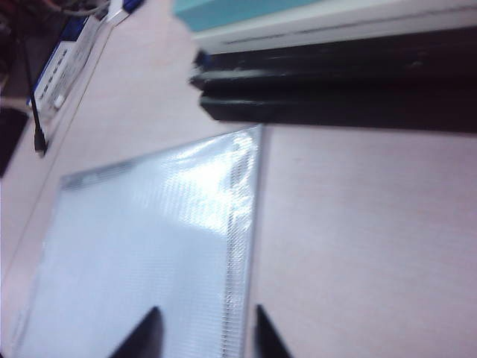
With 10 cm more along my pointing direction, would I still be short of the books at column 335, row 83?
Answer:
Yes
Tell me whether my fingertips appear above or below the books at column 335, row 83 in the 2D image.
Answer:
Below
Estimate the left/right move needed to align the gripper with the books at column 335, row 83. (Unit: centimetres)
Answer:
Right by 6.4 cm
